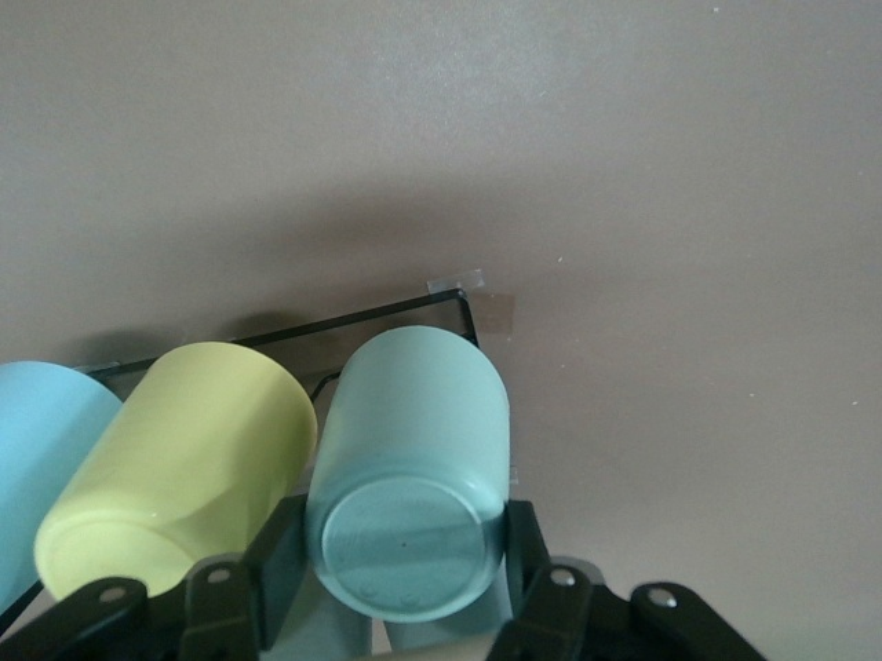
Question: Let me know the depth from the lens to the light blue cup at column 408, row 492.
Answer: approx. 13.4 cm

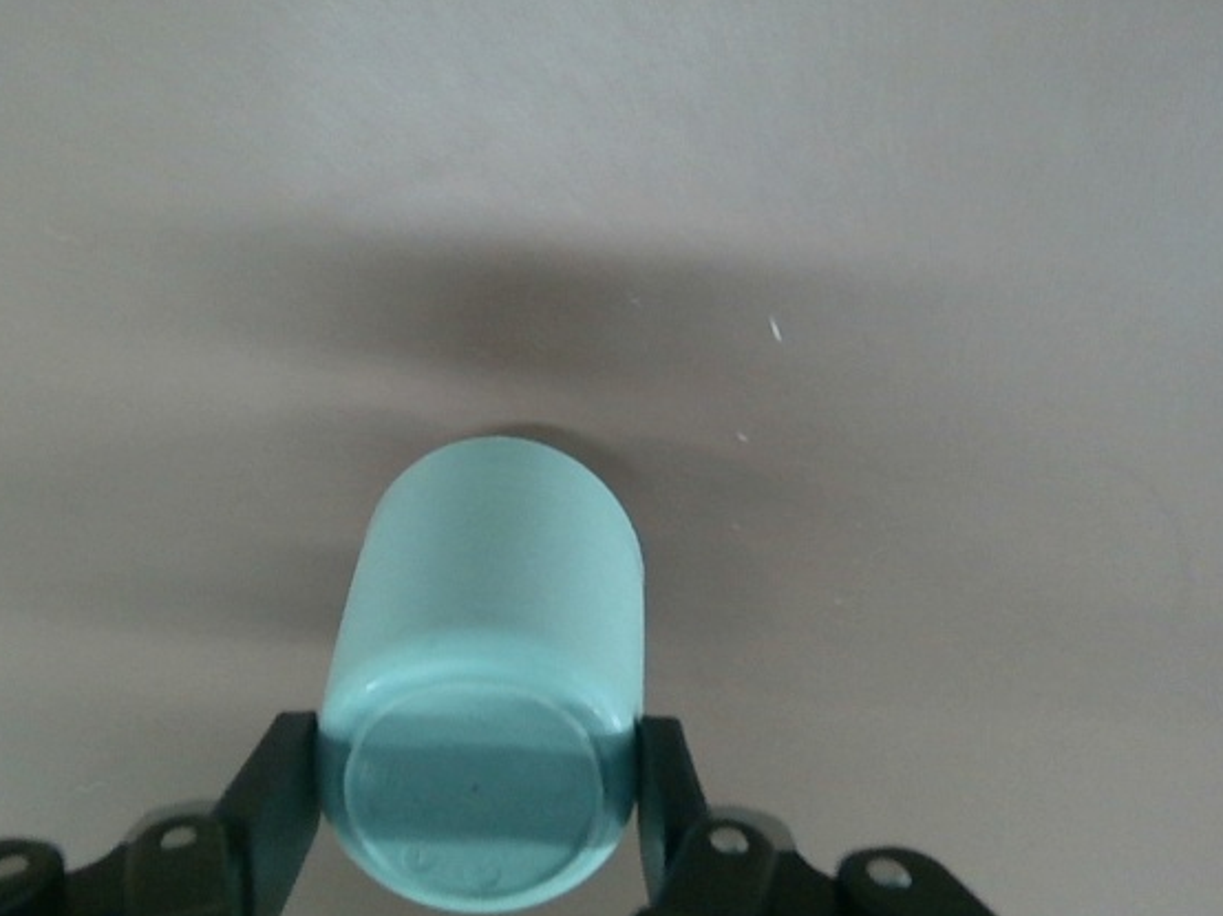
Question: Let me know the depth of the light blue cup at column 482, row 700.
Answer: approx. 13.5 cm

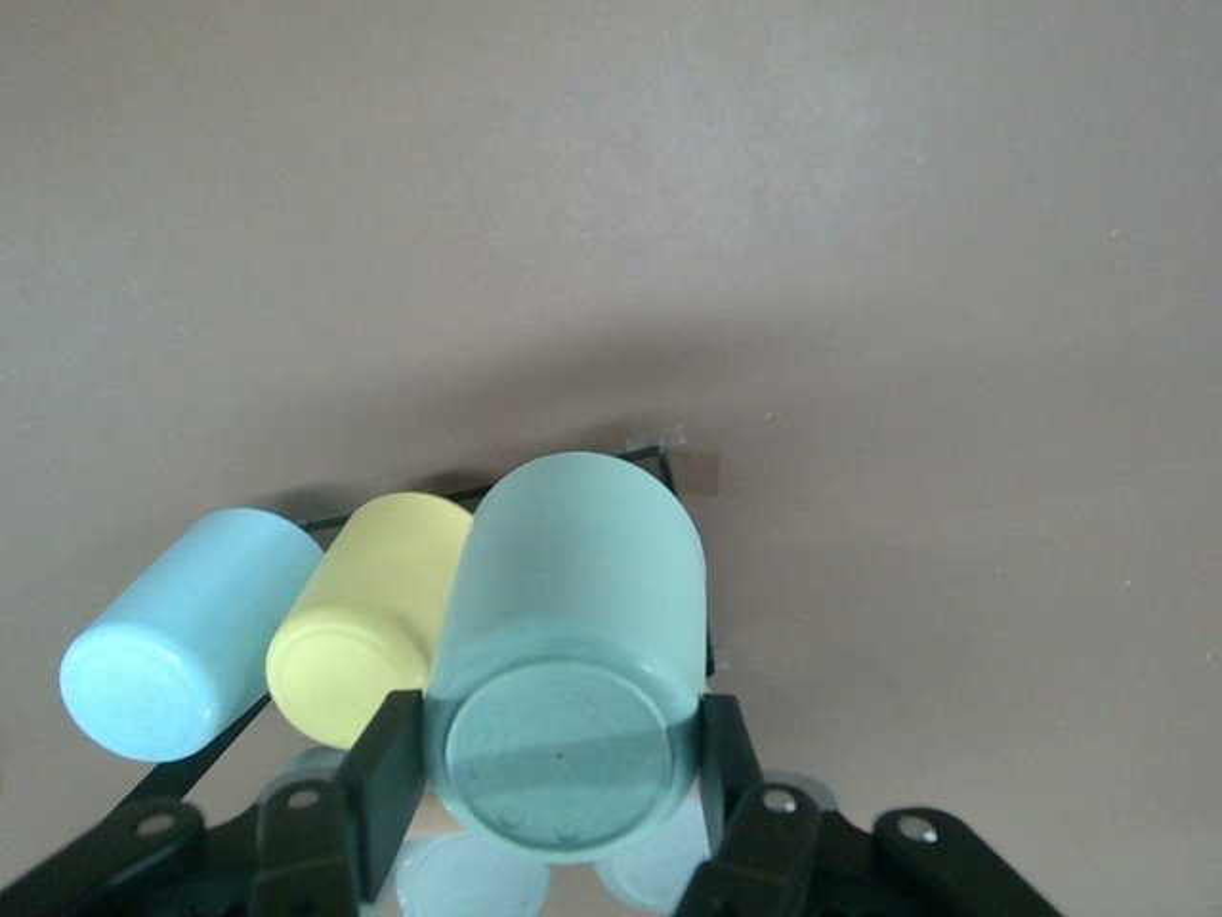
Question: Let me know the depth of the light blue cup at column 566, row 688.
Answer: approx. 13.5 cm

